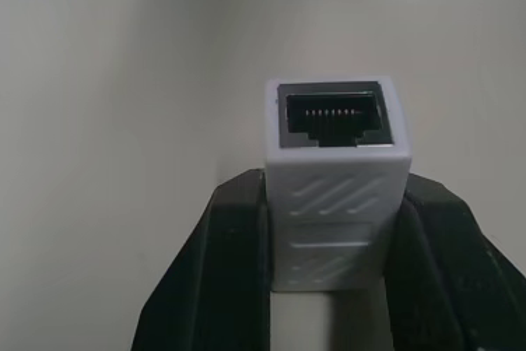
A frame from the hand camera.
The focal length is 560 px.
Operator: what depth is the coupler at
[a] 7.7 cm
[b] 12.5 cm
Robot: a
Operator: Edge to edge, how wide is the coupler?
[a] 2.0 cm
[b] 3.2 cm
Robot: a
